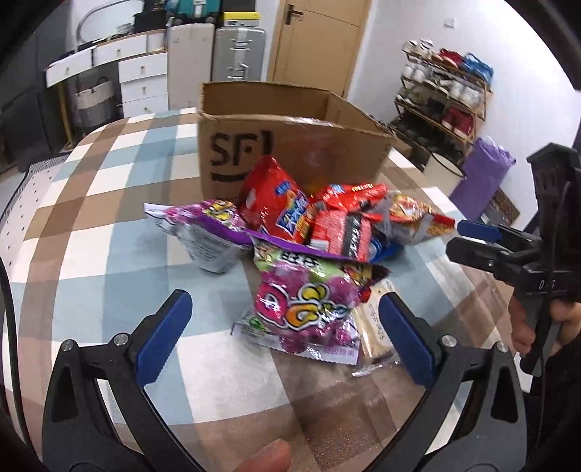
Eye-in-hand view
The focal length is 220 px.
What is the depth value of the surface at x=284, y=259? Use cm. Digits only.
12.7

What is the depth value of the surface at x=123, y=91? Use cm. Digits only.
101.6

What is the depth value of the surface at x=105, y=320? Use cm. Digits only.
12.6

